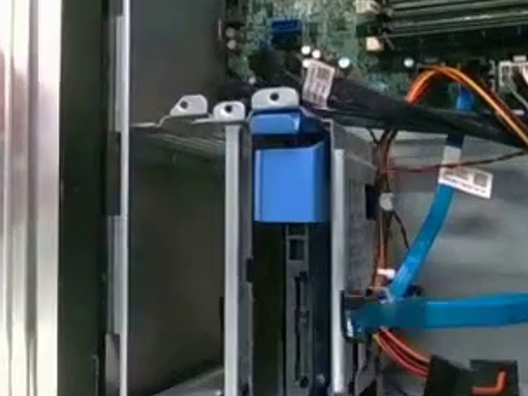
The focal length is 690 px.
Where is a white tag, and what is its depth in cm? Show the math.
Pixel: (466, 179)
Opposite edges: (442, 170), (491, 187)
Size in pixels = sqrt((491 - 442)^2 + (187 - 170)^2) = 52 px
Physical size ≈ 2.4 cm
Distance = focal length * physical size / size in pixels = 690 * 2.4 / 52 = 31.8 cm
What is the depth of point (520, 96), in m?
0.308
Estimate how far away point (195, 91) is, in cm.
36.2
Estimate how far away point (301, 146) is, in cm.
25.5
